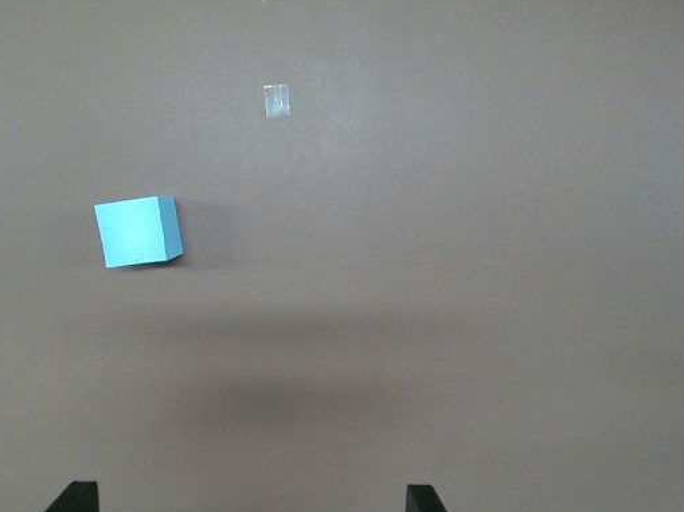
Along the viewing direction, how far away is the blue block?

It's roughly 19.2 in from the lens.

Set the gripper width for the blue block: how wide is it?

roughly 2.9 in

